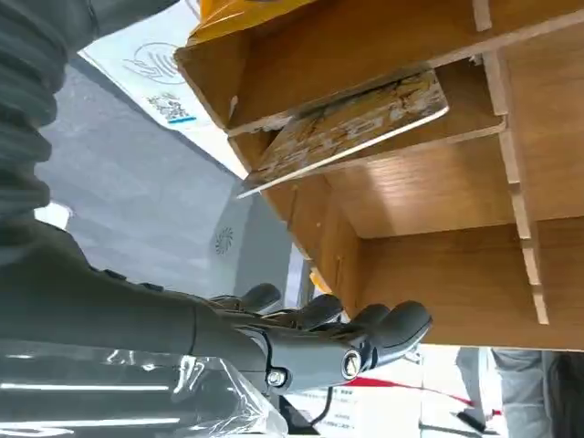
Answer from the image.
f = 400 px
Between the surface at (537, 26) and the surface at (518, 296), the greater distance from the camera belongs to the surface at (518, 296).
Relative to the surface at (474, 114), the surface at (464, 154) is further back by 5.4 cm.
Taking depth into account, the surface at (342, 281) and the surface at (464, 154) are 9.0 cm apart.
